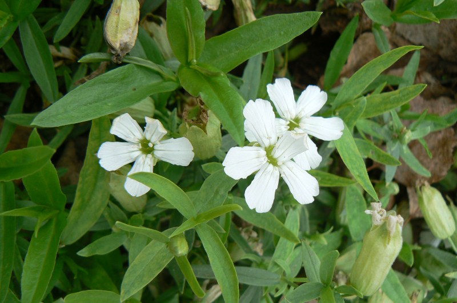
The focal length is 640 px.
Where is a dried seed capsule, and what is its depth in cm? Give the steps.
Position in the image: (377, 253)
Opposite edges: (361, 292), (394, 215)
Size in the image = √((394 − 361)² + (292 − 215)²) = 84 px
Physical size ≈ 1.7 cm
Depth = focal length × physical size / size in the image = 640 × 1.7 / 84 = 13.0 cm
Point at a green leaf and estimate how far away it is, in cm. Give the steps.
Position in the image: (104, 96)
Opposite edges: (32, 122), (175, 83)
Size in the image = √((175 − 32)² + (122 − 83)²) = 148 px
Physical size ≈ 2.9 cm
Depth = focal length × physical size / size in the image = 640 × 2.9 / 148 = 12.5 cm
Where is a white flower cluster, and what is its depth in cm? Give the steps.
Position in the image: (281, 144)
Opposite edges: (252, 208), (309, 86)
Size in the image = √((309 − 252)² + (208 − 86)²) = 135 px
Physical size ≈ 2.6 cm
Depth = focal length × physical size / size in the image = 640 × 2.6 / 135 = 12.3 cm
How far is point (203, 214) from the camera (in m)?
0.122
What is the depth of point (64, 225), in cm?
13.5
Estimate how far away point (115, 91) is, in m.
0.125
